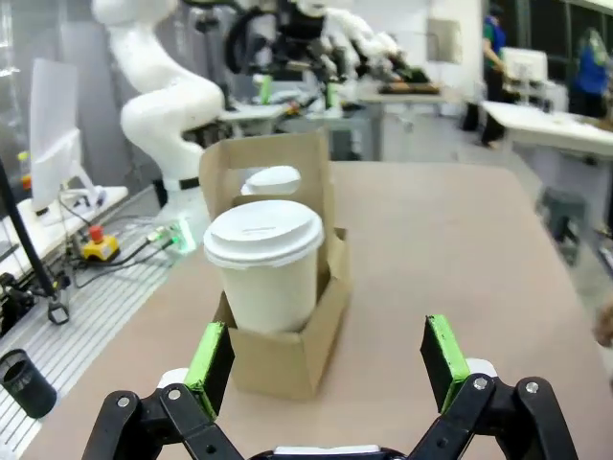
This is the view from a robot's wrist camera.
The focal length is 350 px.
closer: the spot at pixel <363, 405> or the spot at pixel <416, 339>: The spot at pixel <363, 405>
the spot at pixel <510, 135> distance from viewpoint: 1350 mm
camera-to-spot at pixel <162, 134> distance: 685 mm
the spot at pixel <73, 14> depth: 2356 mm
estimated depth of the spot at pixel <486, 144>: 3896 mm
the spot at pixel <311, 333> distance to camera: 286 mm
direct distance the spot at pixel <416, 339>–the spot at pixel <311, 333>: 136 mm
